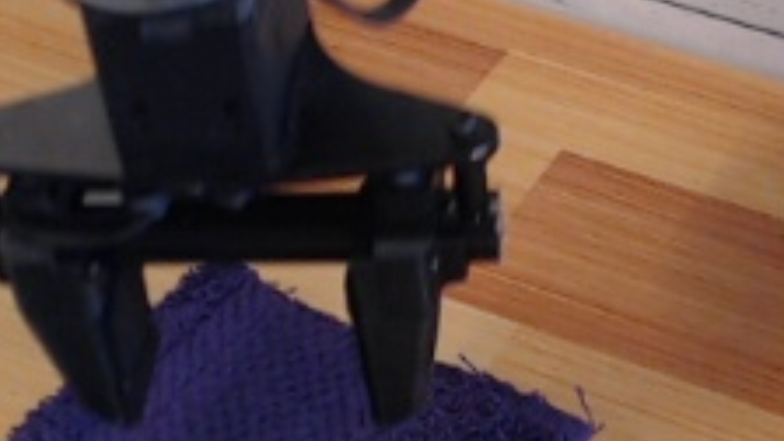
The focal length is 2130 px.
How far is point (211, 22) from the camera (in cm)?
35.3
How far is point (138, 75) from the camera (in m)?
0.362
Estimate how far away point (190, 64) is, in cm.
36.0
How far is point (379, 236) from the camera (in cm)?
38.5
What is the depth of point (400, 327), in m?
0.398
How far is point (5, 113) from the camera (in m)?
0.392
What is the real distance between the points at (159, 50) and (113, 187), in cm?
5.7
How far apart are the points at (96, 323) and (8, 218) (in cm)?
2.5
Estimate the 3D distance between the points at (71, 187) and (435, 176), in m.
0.068
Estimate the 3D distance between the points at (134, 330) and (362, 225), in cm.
6.2
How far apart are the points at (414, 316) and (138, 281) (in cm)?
6.7
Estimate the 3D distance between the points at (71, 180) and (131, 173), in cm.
2.5
